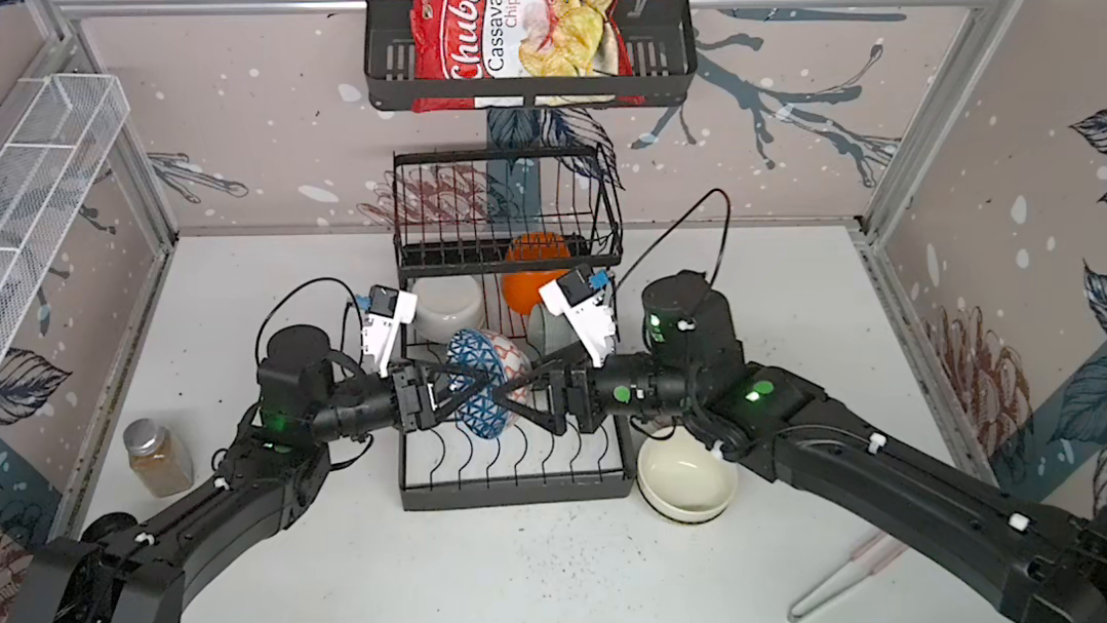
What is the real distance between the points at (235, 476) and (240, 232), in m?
0.73
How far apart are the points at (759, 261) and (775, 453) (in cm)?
69.2
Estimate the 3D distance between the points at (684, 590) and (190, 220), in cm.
94.9
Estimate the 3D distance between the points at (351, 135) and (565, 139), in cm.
33.2
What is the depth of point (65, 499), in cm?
99.0
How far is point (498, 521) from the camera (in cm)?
91.7
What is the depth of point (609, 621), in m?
0.84
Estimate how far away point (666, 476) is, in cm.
90.8
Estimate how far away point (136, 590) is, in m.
0.45
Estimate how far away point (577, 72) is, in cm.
89.1
